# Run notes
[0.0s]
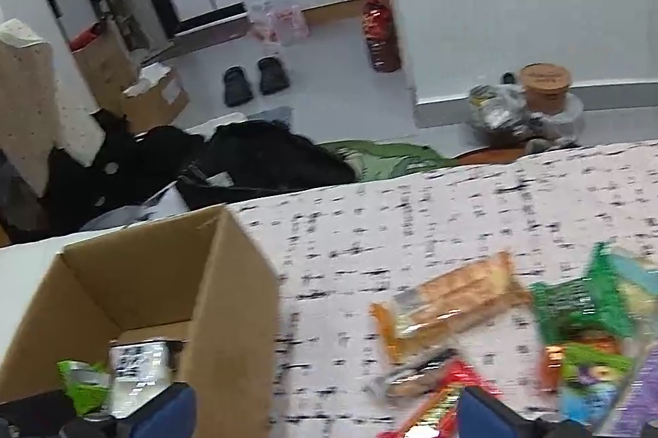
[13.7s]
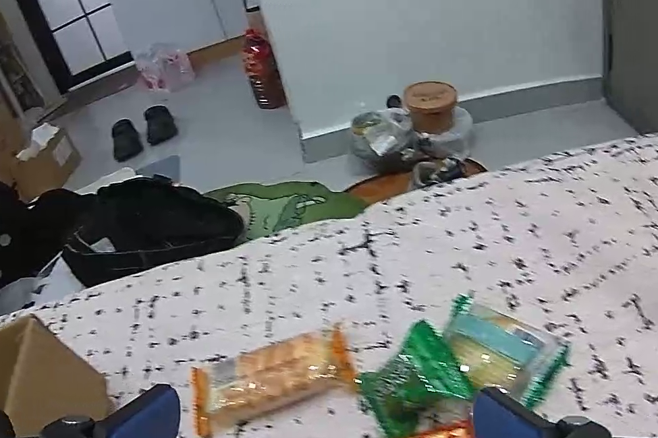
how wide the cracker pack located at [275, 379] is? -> 4.0 cm
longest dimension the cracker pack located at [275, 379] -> 10.5 cm
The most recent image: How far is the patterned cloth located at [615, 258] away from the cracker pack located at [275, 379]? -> 22.2 cm
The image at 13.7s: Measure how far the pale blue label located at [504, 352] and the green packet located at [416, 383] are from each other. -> 5.2 cm
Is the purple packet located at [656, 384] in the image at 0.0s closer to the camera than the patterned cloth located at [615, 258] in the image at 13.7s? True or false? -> true
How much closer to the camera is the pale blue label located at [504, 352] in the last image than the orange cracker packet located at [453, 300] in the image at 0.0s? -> 5.6 cm
